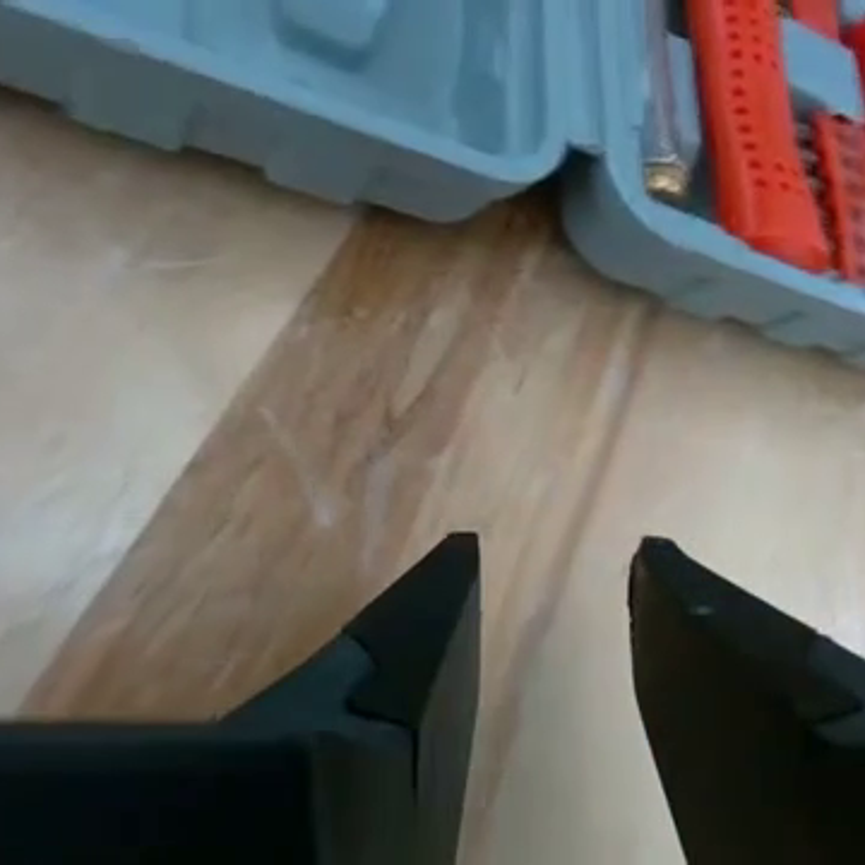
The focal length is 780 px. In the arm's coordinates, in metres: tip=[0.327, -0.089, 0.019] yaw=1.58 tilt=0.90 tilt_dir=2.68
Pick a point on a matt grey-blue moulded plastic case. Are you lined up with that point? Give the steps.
Matt grey-blue moulded plastic case: at (200, 73)
Where the gripper would land if it went straight down: (485, 606)
Error right in the image ≈ -0.059 m
Error up in the image ≈ 0.058 m
Image right, in the arm's axes = (cos(yaw), sin(yaw)) = (cos(1.58), sin(1.58)) = (-0.009, 1.000)
Image up, in the arm's axes = (-sin(yaw), cos(yaw)) = (-1.000, -0.009)
Move = error right · image right + error up · image up = -0.059 · (-0.009, 1.000) + 0.058 · (-1.000, -0.009) = (-0.057, -0.060) m
Goal = tip + move = (0.327, -0.089) + (-0.057, -0.060) = (0.270, -0.149) m
Distance to move = √((-0.057)² + (-0.060)²) = 0.083 m
Lined up (within 0.02 m)? 0.083 ≥ 0.02, so no
